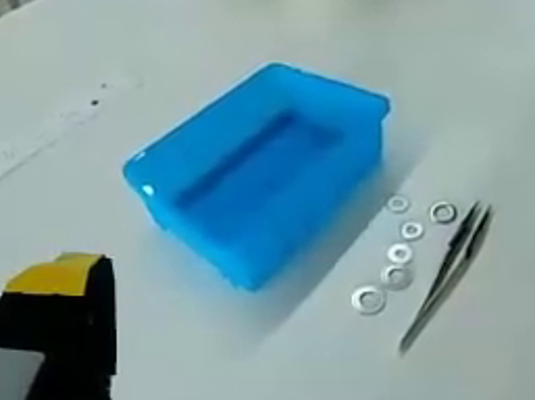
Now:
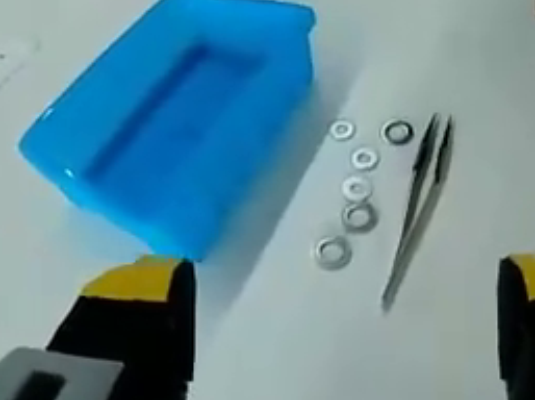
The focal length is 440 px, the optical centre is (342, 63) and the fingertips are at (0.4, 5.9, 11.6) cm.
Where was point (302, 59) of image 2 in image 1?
[374, 141]
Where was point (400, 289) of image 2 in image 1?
[417, 339]
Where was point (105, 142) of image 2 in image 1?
[196, 180]
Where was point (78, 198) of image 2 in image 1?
[164, 222]
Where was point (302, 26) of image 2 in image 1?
[378, 113]
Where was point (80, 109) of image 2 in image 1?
[180, 149]
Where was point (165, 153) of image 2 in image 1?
[248, 197]
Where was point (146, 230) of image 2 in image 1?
[220, 257]
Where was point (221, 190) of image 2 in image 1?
[291, 236]
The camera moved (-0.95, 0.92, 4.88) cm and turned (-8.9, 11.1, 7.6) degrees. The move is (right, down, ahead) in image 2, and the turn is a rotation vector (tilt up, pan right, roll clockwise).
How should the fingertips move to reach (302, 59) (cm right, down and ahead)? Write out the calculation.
Match in image 1: (374, 141)
Lens distortion: too large to triangulate
Depth ~ 27.0 cm
Right of the camera = (x - centre x) * depth / focal length = (302 - 342) * 27.0 / 440 = -2.5 cm
Down from the camera = (y - centre y) * depth / focal length = (59 - 63) * 27.0 / 440 = -0.2 cm
From the fingertips = (right, down, depth) - fingertips = (-2.5, -0.2, 27.0) - (0.4, 5.9, 11.6) = (-2.9, -6.1, 15.4) cm
Between the fingers? no
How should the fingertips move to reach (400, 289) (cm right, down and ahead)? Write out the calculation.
Match in image 1: (417, 339)
Lens distortion: too large to triangulate
Depth ~ 18.4 cm
Right of the camera ~ 2.7 cm
Down from the camera ~ 10.5 cm
From the fingertips = (right, down, depth) - fingertips = (2.7, 10.5, 18.4) - (0.4, 5.9, 11.6) = (2.3, 4.6, 6.8) cm
Between the fingers? no
